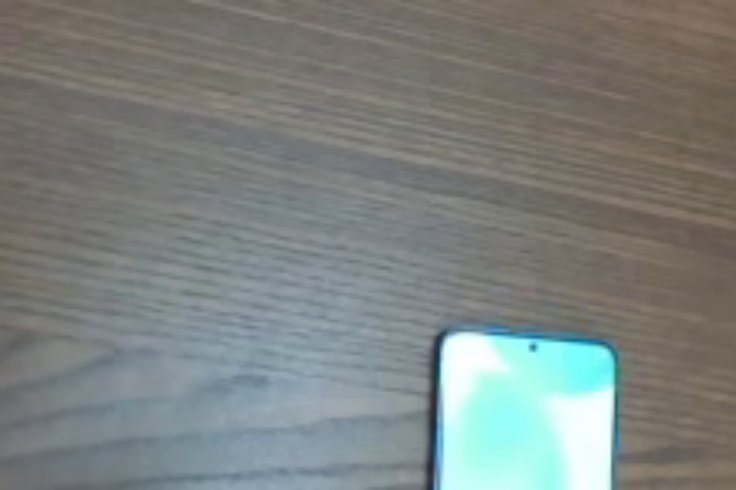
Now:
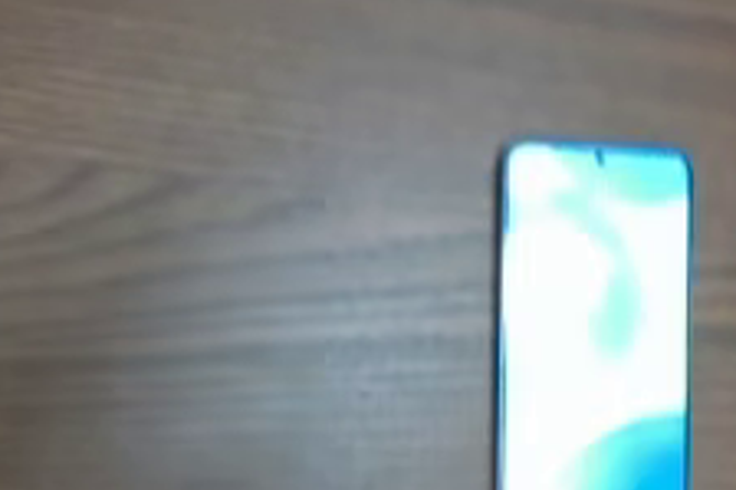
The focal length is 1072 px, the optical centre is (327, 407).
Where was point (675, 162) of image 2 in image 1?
[602, 353]
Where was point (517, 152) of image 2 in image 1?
[453, 338]
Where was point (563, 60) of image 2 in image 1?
[499, 246]
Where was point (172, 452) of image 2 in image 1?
out of view
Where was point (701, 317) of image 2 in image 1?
out of view
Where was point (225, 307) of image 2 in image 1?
[159, 483]
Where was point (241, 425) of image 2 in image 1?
out of view
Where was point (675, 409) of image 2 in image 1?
out of view
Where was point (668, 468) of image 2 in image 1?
out of view
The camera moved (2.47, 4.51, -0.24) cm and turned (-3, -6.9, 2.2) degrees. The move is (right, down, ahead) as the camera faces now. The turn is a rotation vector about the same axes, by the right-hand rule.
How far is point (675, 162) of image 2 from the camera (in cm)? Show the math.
In image 1: (602, 353)
Lens distortion: small
With the camera's turn undone = (602, 353) rotated by (3, 6.9, -2.2) degrees = (743, 280)
Disparity in y = 280 - 162 = 118 px
Pixels from centre = 280 - 407 = -127 px
Depth = (focal length × move down - pixels from centre × move ahead) / disparity = (1072 × 4.51 - (-127) × (-0.24)) / 118 = (4834.72 - 30.48) / 118 = 4804.24 / 118 = 40.7 cm
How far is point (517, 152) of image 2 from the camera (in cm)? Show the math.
In image 1: (453, 338)
Lens distortion: small
With the camera's turn undone = (453, 338) rotated by (3, 6.9, -2.2) degrees = (583, 272)
Disparity in y = 272 - 152 = 120 px
Pixels from centre = 272 - 407 = -135 px
Depth = (focal length × move down - pixels from centre × move ahead) / disparity = (1072 × 4.51 - (-135) × (-0.24)) / 120 = (4834.72 - 32.4) / 120 = 4802.32 / 120 = 40.0 cm
